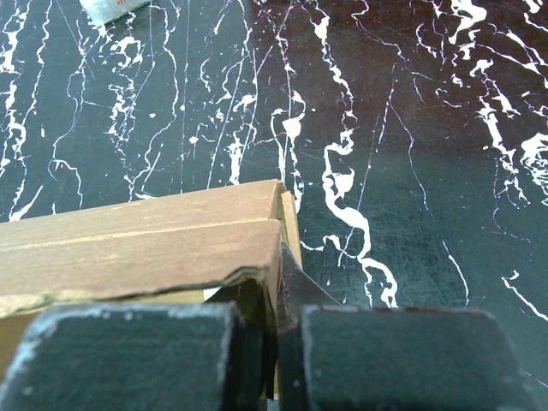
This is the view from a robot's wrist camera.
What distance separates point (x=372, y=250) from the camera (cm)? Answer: Approximately 22 centimeters.
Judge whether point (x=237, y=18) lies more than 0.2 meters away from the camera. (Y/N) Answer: Y.
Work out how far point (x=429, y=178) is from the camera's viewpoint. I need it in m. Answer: Approximately 0.23 meters.
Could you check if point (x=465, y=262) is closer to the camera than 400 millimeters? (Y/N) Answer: Y.
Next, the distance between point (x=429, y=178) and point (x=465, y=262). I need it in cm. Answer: Approximately 6 centimeters.
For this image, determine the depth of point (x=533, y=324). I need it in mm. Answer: Approximately 189 millimeters.
